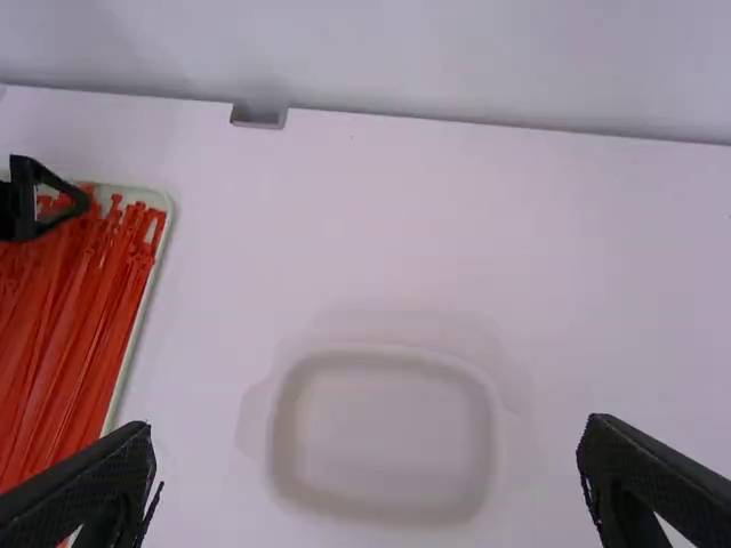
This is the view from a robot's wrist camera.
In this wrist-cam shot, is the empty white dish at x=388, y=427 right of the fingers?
Yes

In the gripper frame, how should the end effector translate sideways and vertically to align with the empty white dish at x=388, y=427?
0.02 m right, 0.22 m down

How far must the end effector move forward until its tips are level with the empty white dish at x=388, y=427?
0.23 m

